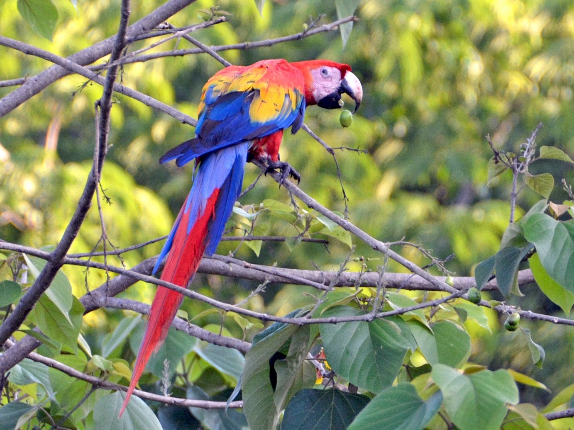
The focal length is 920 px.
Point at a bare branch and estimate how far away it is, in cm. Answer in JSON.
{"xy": [236, 46], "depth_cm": 166.4}
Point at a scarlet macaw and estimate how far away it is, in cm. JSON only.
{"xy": [223, 160], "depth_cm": 184.4}
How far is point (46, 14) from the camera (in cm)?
159.2
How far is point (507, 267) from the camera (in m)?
1.32
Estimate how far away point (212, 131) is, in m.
1.85
